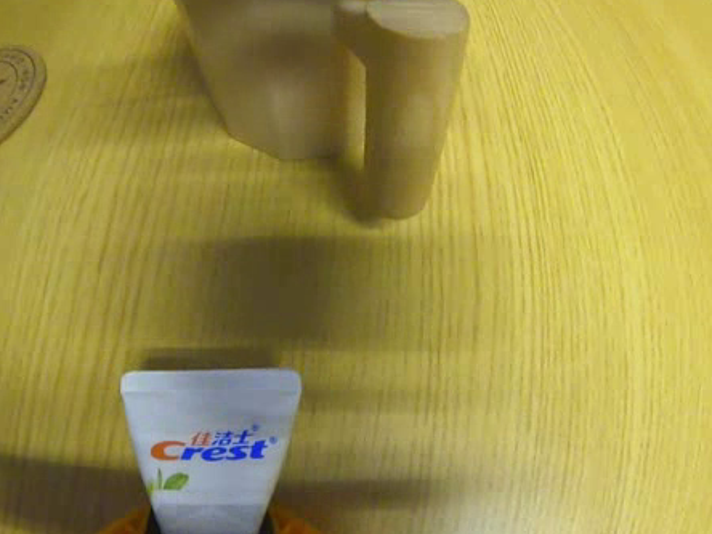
Question: The cup at (283, 18) closer than the desk at (619, 339)?
Answer: Yes.

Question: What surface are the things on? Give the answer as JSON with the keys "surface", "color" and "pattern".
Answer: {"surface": "table or desk top", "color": "yellowish", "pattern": "wood grain"}

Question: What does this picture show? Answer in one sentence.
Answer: A white Crest tube is at the bottom of the picture by the gripper, with a beige cup with a handle and part of a round coaster-like item on the wood-grain surface beyond it.

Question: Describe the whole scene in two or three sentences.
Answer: The camera looks down at a yellowish surface with a wood grain. A beige cup with a thick handle stands at the top, and the edge of a round, tan, coaster-like item with dark markings shows at the upper left. At the bottom left, a white tube with a Crest logo is by the orange and black parts of what looks like a gripper.

Question: Let me know whether point (164, 401) is farther from the camera than 7 cm.
Answer: Yes.

Question: What's the z-distance of the toothpaste at (210, 449) from the camera?
Answer: About 11.9 cm.

Question: Is point (302, 141) less than 8 cm away from where the picture was taken?
Answer: No.

